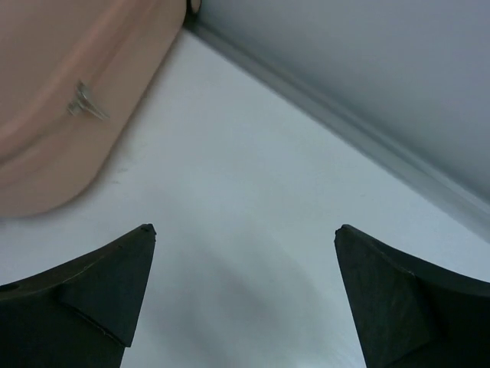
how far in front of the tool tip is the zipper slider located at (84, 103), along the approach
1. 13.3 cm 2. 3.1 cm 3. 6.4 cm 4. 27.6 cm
1
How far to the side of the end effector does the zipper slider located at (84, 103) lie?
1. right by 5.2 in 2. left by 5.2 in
2
